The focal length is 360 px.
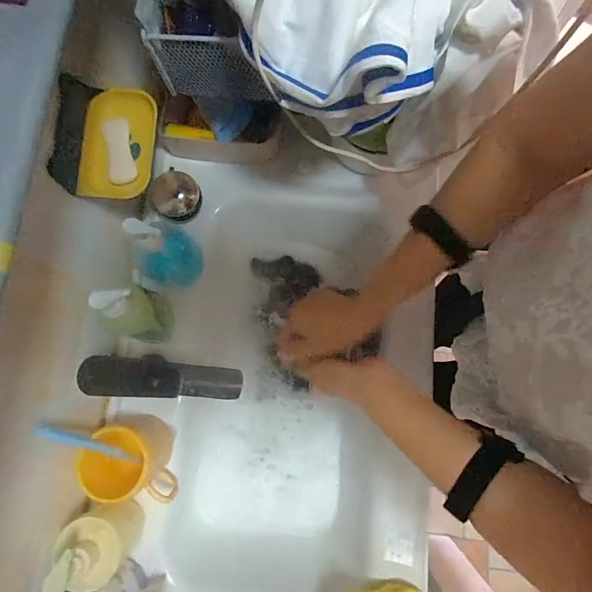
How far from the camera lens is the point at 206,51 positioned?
0.390 m

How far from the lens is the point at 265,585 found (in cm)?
52.8

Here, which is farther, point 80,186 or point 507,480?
point 80,186

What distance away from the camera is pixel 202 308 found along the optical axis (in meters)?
0.639

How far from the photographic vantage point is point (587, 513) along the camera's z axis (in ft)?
0.891

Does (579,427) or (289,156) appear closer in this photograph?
(579,427)

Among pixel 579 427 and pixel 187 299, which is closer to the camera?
pixel 579 427

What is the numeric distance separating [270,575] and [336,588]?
0.318ft

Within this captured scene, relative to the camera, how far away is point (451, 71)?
1.119 feet

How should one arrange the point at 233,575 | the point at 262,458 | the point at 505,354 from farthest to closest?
the point at 262,458 > the point at 233,575 > the point at 505,354

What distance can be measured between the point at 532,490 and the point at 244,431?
0.437 meters

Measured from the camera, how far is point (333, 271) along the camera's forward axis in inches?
26.02

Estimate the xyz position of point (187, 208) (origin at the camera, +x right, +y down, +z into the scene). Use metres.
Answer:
(-0.169, -0.137, 0.568)

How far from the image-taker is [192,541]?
54.3 cm

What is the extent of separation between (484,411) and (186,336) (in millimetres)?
457

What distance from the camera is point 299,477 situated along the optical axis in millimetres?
609

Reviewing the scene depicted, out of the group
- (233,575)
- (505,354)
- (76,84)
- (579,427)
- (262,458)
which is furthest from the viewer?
(262,458)

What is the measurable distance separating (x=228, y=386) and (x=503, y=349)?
0.950 ft

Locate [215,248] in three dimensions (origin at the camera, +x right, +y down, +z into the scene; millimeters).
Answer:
(-139, -81, 629)

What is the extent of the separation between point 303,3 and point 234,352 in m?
0.499

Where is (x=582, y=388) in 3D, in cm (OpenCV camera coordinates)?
(18.3, 5.9, 23.2)

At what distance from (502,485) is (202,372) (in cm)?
31.6

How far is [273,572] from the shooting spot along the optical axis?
540 millimetres
